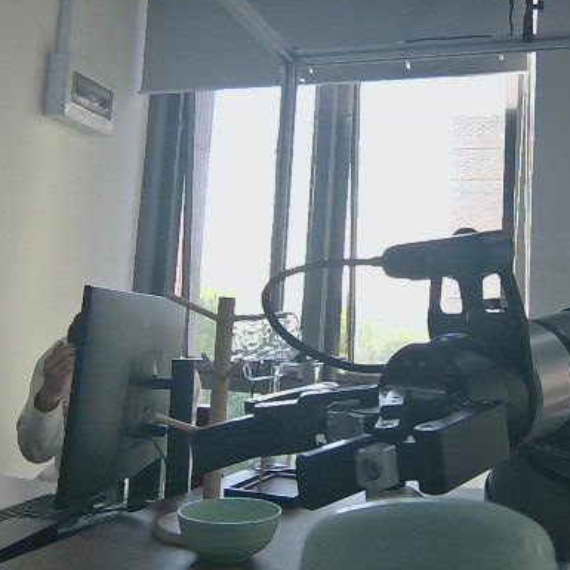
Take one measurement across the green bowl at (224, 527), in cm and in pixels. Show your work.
Real size ≈ 11.5 cm
Edge pixels: (181, 530), (274, 530)
Size in the image = 274 − 181 = 93 px
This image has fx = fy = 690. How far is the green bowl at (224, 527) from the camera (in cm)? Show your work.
Depth = focal length × real size / size in the image = 690 × 11.5 / 93 = 85.3 cm
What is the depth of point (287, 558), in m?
0.894
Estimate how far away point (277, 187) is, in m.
1.598
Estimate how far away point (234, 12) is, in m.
1.367
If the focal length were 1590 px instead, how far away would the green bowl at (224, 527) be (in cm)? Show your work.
Depth = focal length × real size / size in the image = 1590 × 11.5 / 93 = 196.6 cm
